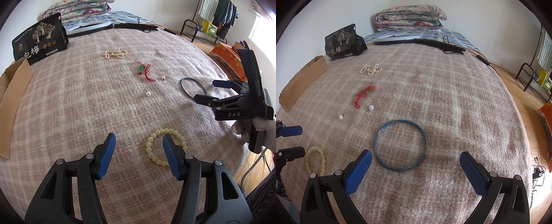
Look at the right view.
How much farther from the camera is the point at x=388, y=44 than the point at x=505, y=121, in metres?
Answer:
0.230 meters.
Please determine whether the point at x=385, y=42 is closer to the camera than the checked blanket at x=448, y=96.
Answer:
No.
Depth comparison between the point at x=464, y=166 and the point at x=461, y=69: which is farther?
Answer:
The point at x=461, y=69.
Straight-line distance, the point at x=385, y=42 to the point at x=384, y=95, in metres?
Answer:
0.369 meters.
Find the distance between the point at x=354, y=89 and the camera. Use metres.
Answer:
0.193 meters.
